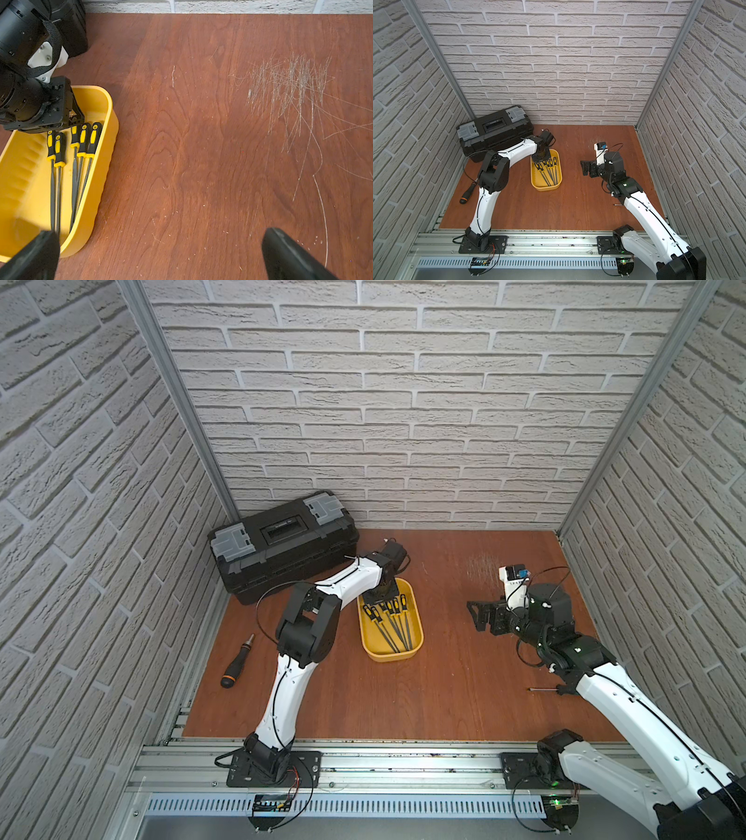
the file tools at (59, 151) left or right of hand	left
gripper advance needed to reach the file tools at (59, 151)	24.6 cm
